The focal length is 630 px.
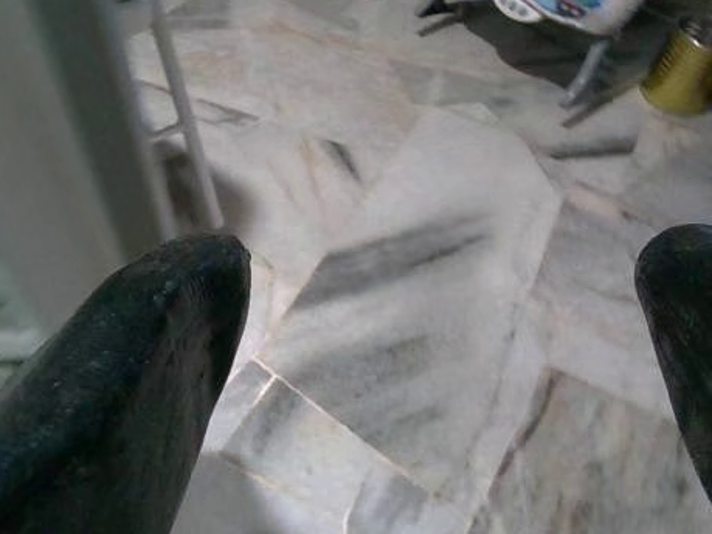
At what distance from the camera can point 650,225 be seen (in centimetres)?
111.0

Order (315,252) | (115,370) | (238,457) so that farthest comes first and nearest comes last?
(315,252)
(238,457)
(115,370)

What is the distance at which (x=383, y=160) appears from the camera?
1.142 metres

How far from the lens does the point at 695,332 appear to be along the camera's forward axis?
0.083 metres

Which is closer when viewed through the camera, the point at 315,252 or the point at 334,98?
the point at 315,252

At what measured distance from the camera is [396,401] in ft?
2.879

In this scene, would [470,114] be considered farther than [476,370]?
Yes

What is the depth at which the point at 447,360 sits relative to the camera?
3.012 feet

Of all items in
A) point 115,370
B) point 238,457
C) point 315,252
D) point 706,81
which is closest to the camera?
point 115,370

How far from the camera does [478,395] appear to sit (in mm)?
893

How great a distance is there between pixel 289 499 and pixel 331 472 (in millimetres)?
60

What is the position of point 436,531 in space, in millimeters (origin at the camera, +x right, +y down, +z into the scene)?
(100, 322, 789)

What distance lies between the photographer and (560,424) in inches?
34.58

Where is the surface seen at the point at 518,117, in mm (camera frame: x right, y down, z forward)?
(332, -305, 1245)

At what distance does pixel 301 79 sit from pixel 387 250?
452 mm

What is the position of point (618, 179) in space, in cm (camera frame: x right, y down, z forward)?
(50.2, -16.8, 116.8)

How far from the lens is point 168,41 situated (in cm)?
79.3

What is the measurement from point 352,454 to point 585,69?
32.92 inches

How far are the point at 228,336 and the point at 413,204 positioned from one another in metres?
0.999

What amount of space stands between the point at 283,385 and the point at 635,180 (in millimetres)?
770

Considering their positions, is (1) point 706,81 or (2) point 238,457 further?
(1) point 706,81

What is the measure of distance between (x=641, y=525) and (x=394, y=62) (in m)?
0.962

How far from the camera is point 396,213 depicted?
1.069 meters
